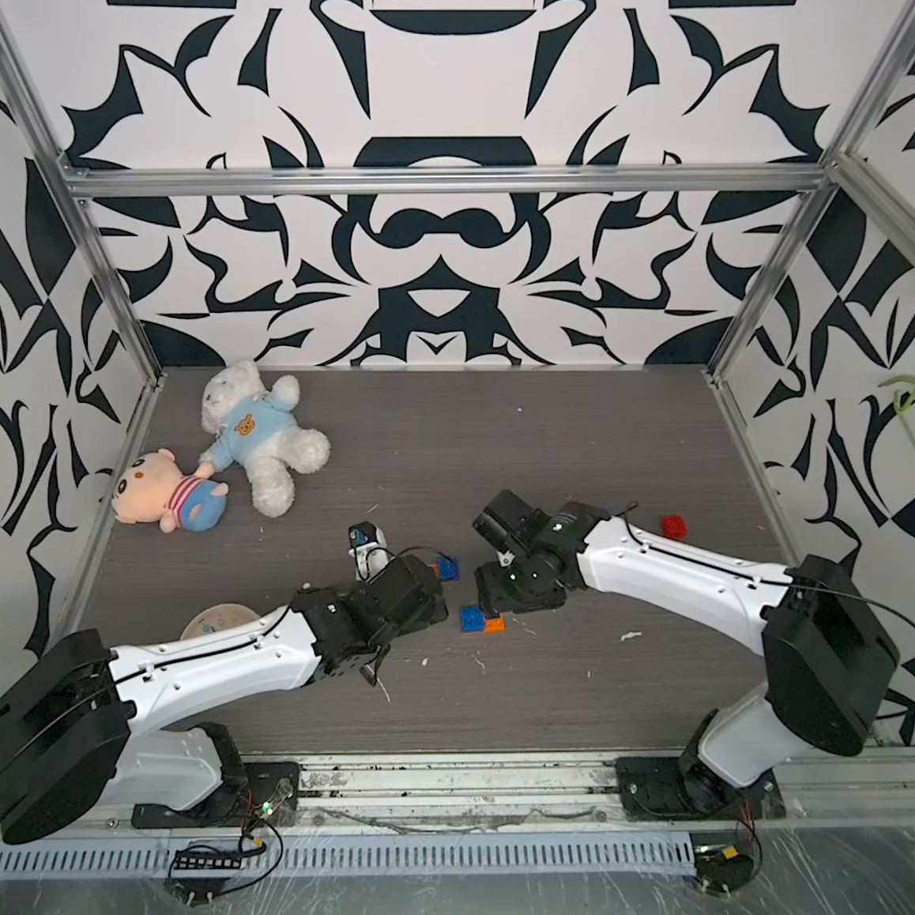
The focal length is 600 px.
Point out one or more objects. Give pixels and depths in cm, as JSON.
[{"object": "pink doll plush toy", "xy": [197, 502], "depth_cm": 93.8}, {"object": "white teddy bear blue shirt", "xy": [269, 444], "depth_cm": 101.6}, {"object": "white cable duct", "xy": [485, 857], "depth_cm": 71.5}]
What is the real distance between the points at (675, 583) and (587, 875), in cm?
42.6
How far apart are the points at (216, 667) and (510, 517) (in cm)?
34.7
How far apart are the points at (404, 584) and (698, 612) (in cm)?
27.5
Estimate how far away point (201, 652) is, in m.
0.486
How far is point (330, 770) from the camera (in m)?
0.779
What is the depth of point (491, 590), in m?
0.769
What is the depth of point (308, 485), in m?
1.001
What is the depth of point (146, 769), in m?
0.522
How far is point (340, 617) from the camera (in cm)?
61.5
